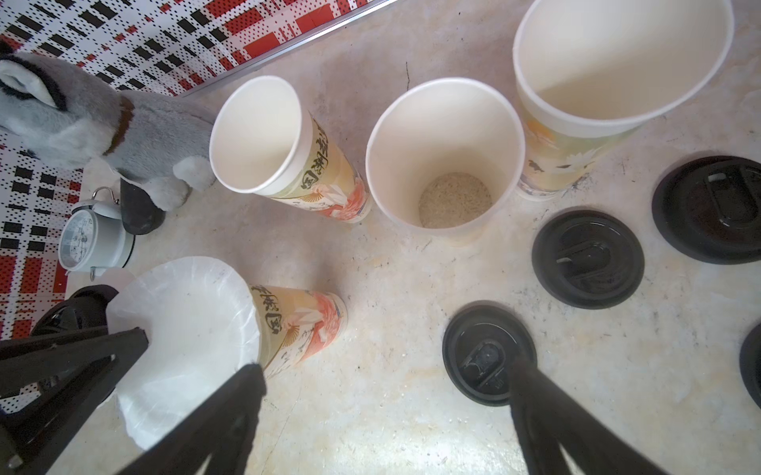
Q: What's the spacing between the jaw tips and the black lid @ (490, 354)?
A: Approx. 0.208 metres.
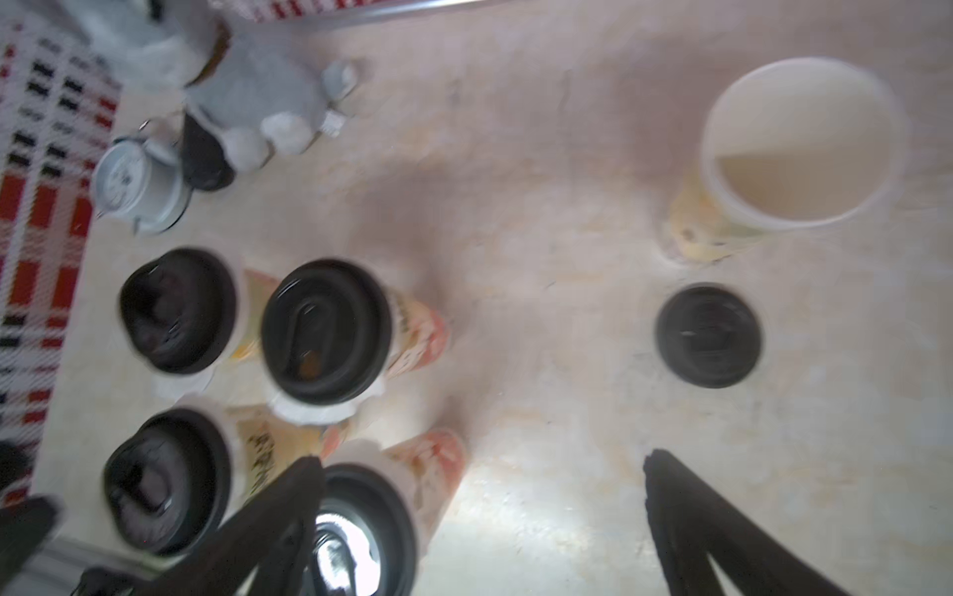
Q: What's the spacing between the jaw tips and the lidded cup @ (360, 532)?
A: Approx. 0.133 metres.
